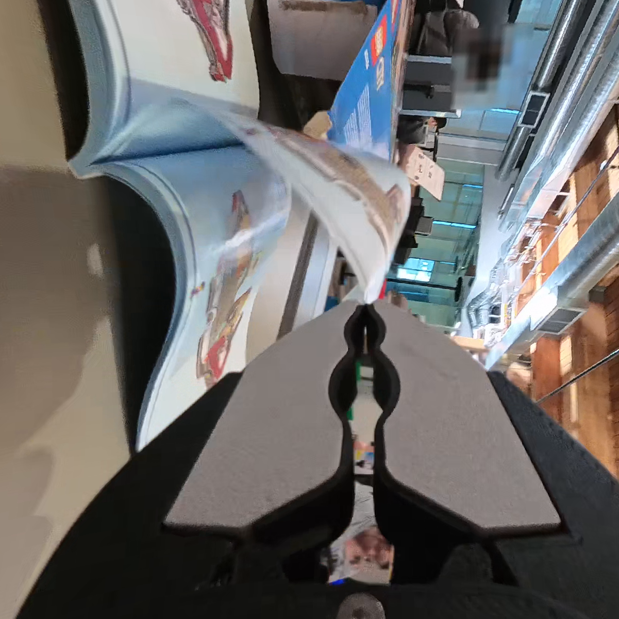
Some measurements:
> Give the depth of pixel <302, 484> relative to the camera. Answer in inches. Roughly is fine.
approximately 3in
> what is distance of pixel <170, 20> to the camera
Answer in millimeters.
approximately 160mm
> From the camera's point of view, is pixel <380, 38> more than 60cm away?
no
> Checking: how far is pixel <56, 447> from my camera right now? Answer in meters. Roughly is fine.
approximately 0.15m
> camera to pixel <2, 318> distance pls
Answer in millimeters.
approximately 129mm
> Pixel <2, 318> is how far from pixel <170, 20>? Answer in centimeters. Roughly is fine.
approximately 11cm
